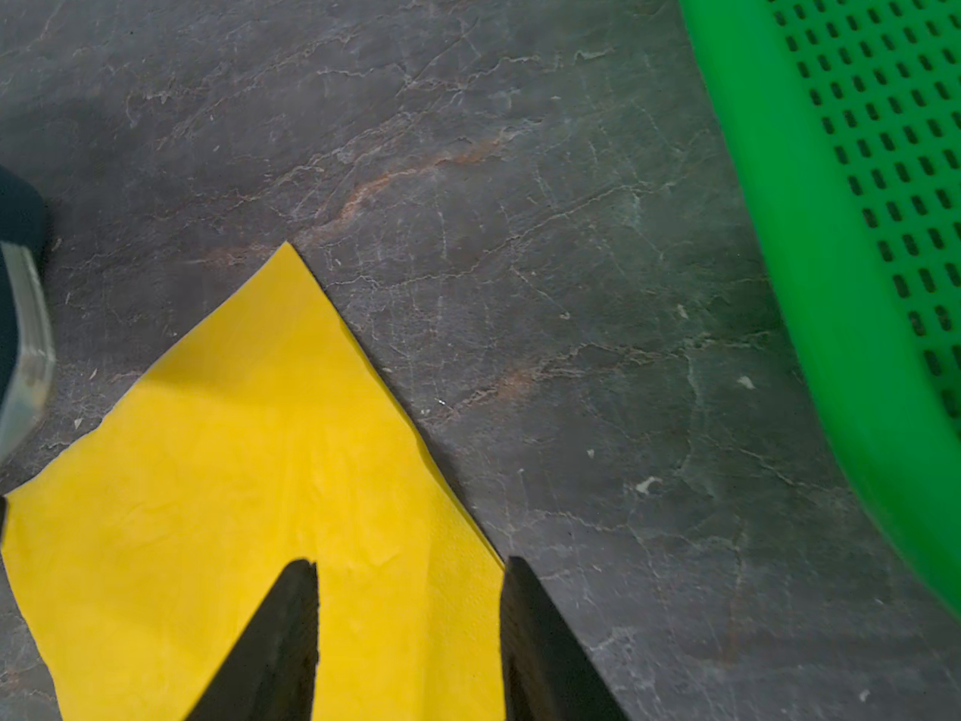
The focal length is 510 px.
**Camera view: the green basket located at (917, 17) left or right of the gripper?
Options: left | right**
right

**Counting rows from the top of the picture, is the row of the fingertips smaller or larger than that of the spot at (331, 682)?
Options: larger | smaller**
smaller

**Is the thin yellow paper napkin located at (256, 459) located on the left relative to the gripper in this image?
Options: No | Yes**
Yes

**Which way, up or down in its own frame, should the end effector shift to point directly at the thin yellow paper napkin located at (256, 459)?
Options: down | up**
down

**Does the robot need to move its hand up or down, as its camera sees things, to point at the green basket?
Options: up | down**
up

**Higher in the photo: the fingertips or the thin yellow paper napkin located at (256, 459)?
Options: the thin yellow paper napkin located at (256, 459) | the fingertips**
the thin yellow paper napkin located at (256, 459)

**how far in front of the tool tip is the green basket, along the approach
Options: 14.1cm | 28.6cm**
14.1cm

